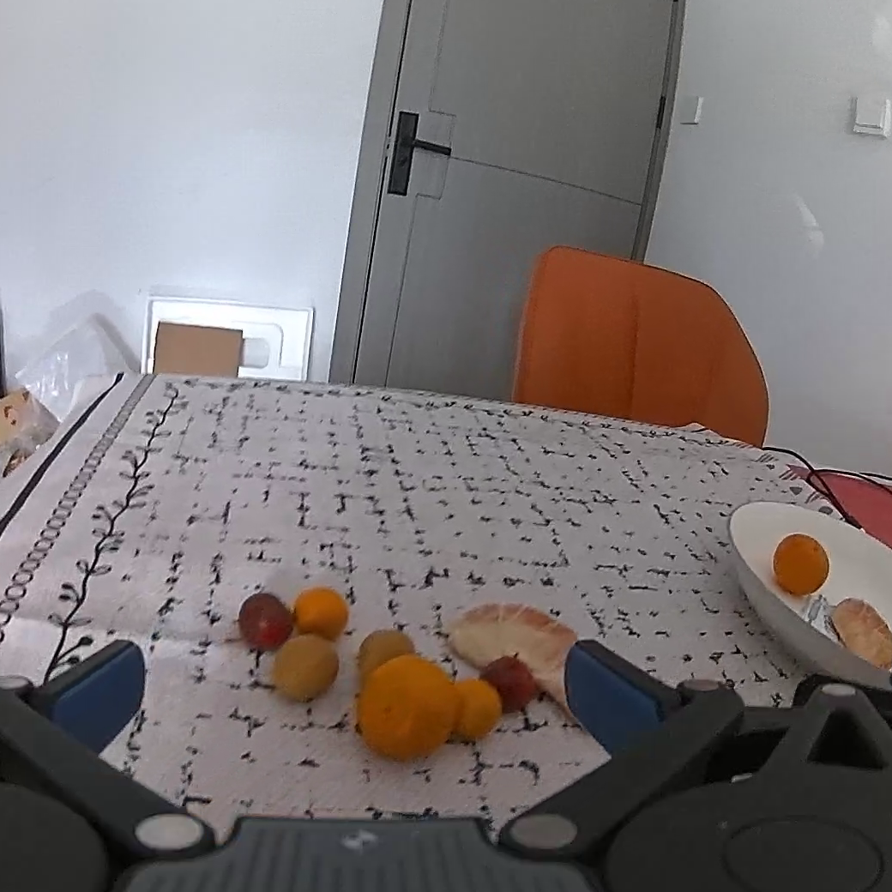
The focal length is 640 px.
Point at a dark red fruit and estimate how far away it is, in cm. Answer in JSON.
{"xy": [267, 623], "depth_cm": 26.9}
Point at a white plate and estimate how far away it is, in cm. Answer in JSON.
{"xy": [867, 569], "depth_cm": 37.4}
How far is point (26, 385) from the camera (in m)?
1.540
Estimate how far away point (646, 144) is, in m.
1.563
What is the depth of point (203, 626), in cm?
28.0
